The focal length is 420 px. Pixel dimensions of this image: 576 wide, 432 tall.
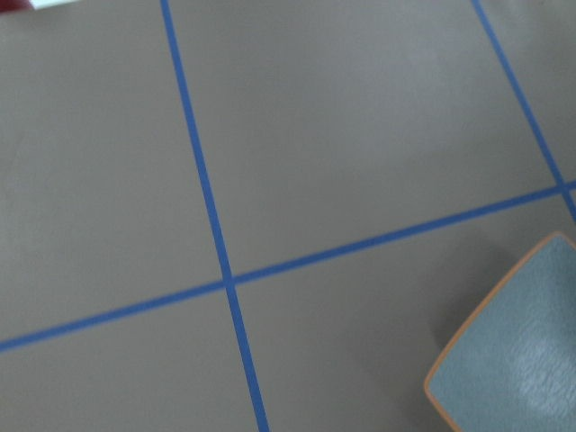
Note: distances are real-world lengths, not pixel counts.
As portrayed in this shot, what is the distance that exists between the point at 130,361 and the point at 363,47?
0.457 metres

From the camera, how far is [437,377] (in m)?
0.368

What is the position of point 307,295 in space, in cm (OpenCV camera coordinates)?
(2.1, 8.3, 44.5)

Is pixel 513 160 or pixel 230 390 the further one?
pixel 513 160

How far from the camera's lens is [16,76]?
50.4 cm

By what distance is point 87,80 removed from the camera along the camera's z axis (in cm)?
50.6

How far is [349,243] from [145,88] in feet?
1.007

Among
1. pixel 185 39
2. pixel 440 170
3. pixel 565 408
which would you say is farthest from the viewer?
pixel 185 39

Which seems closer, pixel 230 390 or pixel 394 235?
pixel 230 390

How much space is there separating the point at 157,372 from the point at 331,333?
180mm

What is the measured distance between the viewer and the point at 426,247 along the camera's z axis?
0.465 m

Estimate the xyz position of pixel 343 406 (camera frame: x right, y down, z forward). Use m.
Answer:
(0.055, 0.188, 0.416)

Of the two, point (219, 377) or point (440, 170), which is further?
point (440, 170)

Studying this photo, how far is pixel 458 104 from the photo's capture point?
20.30 inches

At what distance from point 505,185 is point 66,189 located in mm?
504

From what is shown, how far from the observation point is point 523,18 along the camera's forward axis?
0.554 meters

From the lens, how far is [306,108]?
0.507 meters

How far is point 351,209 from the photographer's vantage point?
474mm

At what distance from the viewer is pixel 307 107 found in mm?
507

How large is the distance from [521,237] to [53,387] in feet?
1.710

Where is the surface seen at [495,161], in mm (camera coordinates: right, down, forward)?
(247, -67, 497)

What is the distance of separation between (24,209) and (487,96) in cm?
56.1

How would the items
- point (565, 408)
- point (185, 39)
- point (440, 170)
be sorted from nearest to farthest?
1. point (565, 408)
2. point (440, 170)
3. point (185, 39)
